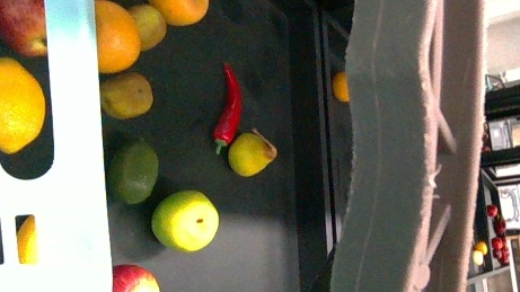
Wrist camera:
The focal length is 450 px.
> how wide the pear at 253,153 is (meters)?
Approximately 0.072 meters.
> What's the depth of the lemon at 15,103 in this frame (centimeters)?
Approximately 40.4 centimeters.
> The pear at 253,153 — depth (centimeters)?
Approximately 73.5 centimeters.
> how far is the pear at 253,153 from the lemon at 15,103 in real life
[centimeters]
Approximately 37.0 centimeters.
